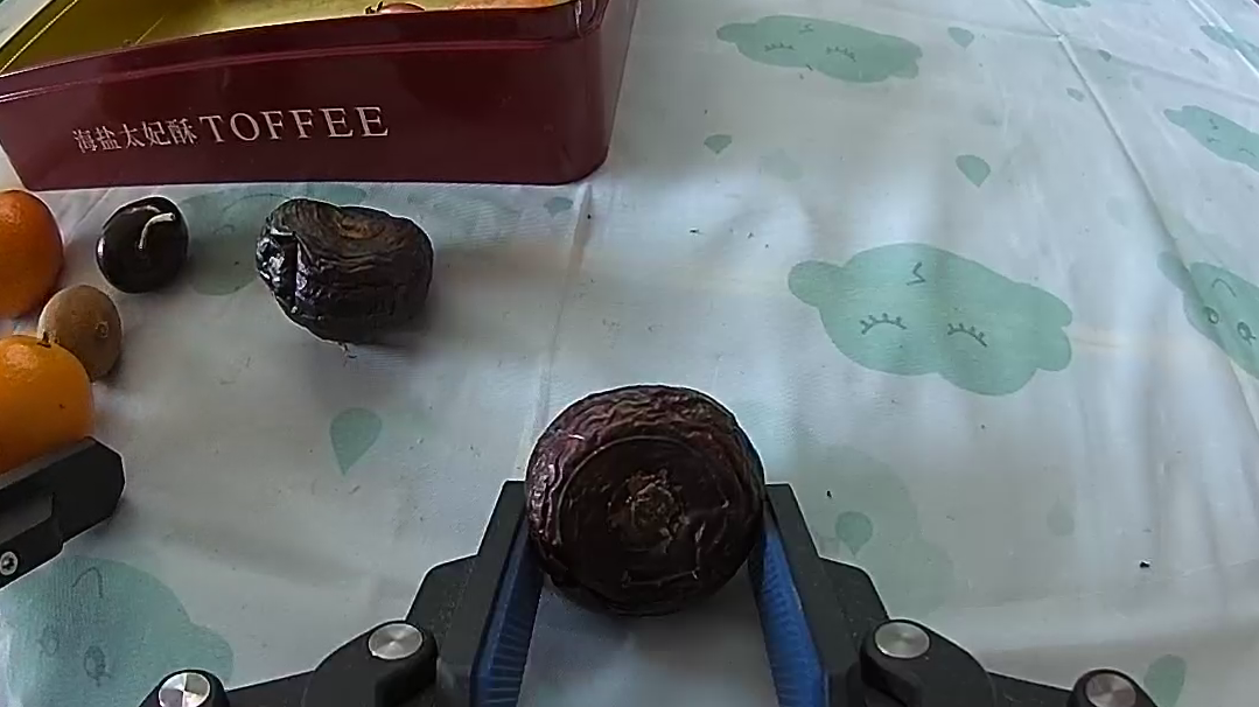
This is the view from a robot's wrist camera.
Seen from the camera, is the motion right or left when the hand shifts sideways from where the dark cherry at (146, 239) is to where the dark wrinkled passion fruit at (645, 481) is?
right

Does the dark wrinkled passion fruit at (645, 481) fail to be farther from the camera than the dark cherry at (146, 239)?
yes

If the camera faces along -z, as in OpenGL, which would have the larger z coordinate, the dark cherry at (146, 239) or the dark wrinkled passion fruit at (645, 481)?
the dark wrinkled passion fruit

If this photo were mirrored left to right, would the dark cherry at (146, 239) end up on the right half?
yes

